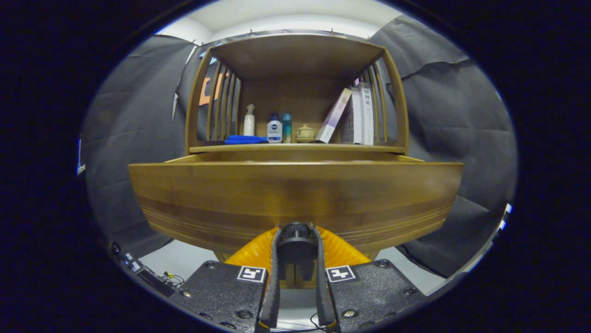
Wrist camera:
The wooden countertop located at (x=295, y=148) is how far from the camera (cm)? 29.2 cm
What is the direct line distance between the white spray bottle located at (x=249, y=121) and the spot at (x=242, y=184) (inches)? 20.1 in
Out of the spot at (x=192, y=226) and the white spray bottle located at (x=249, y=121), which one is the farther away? the white spray bottle located at (x=249, y=121)
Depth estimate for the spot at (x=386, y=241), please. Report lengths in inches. 6.0 in
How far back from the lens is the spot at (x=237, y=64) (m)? 0.391 m
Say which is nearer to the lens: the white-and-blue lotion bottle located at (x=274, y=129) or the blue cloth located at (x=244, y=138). the blue cloth
